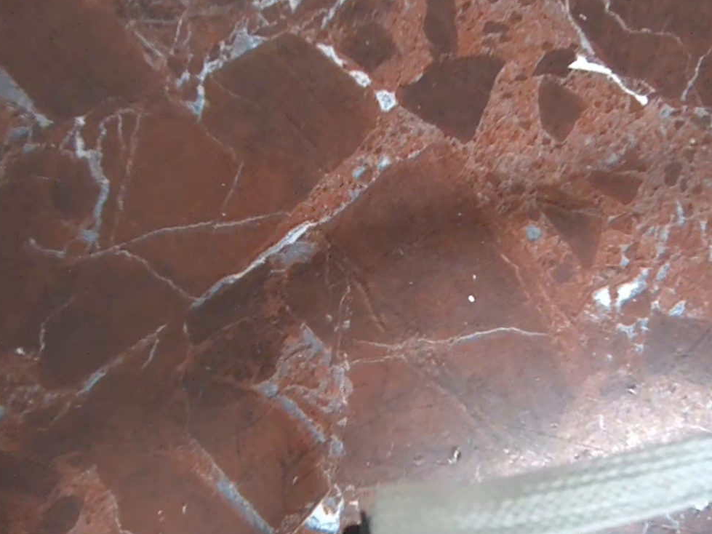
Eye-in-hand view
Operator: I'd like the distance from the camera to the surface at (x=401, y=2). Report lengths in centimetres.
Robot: 14.7 centimetres from the camera.
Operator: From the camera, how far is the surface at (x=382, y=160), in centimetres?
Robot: Roughly 14.9 centimetres from the viewpoint.
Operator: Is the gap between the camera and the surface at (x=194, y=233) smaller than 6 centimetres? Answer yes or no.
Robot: No.
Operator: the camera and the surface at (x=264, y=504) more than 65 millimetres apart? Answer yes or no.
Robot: Yes.
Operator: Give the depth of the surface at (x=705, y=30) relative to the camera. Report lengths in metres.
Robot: It's roughly 0.151 metres from the lens.
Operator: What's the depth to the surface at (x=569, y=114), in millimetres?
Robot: Close to 150 millimetres.
